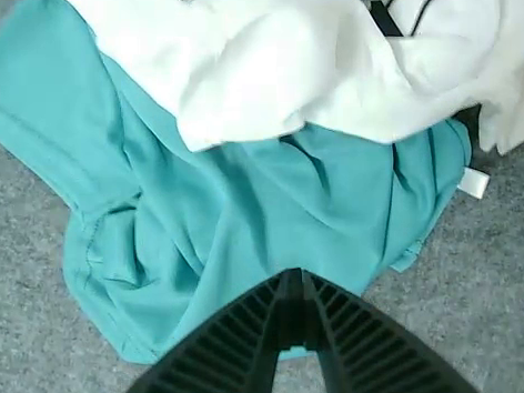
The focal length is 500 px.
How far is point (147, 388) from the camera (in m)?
0.088
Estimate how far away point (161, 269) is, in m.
0.258
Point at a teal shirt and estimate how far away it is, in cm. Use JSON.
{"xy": [258, 209], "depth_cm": 24.3}
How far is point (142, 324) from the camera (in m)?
0.264
